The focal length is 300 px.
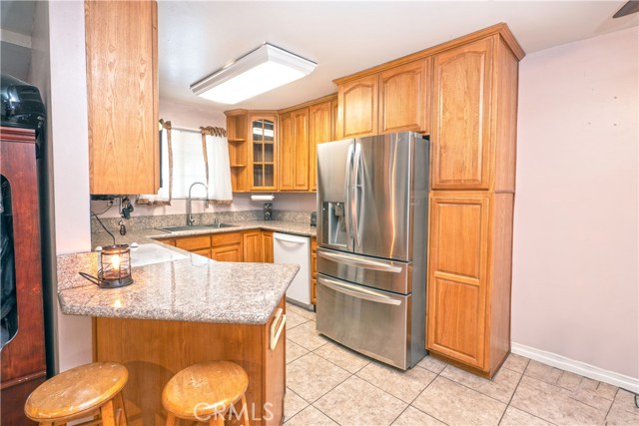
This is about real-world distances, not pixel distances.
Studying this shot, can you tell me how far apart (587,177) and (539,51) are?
102 cm

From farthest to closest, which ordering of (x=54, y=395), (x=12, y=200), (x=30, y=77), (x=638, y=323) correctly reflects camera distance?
(x=30, y=77), (x=638, y=323), (x=12, y=200), (x=54, y=395)

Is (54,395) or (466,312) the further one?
(466,312)

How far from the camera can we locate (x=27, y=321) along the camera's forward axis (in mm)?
1349

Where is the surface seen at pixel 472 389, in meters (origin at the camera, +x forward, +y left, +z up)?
(2.06, -1.04, -1.20)

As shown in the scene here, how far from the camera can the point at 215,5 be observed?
5.79ft

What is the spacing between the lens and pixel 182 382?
1.11m

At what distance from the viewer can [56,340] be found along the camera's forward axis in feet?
4.45

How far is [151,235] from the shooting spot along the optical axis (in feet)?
9.79

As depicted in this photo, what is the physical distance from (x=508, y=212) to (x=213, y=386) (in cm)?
234

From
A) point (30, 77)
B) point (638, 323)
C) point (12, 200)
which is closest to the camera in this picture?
point (12, 200)

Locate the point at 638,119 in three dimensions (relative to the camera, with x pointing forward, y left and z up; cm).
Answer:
(198, -207, 61)

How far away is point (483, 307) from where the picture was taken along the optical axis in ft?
6.92

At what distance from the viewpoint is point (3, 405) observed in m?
1.32

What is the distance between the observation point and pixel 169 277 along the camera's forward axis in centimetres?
141

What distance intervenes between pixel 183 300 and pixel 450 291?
1.90 meters

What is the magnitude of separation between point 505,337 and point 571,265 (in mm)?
736

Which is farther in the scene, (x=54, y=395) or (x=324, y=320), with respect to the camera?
(x=324, y=320)

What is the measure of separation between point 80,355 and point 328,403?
54.6 inches

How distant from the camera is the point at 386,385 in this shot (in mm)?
2115

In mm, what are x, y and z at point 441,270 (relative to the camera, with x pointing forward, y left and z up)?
(2305, -927, -439)

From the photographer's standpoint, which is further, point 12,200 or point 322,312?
point 322,312

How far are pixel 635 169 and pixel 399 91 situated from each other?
166 centimetres
